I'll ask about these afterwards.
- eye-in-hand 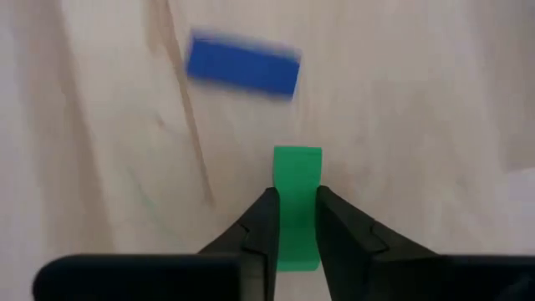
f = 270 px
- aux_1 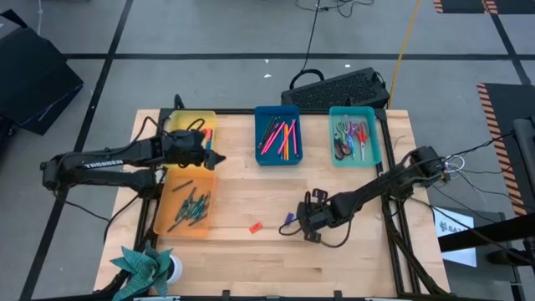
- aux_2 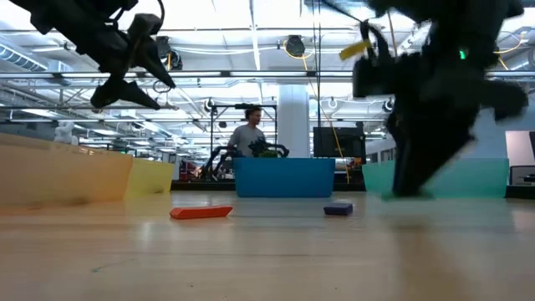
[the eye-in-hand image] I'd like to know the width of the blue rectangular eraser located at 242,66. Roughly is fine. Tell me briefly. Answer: Around 23 mm, I'd say.
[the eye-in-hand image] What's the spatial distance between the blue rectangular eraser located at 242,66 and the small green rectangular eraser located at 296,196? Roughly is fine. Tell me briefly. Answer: Roughly 62 mm.
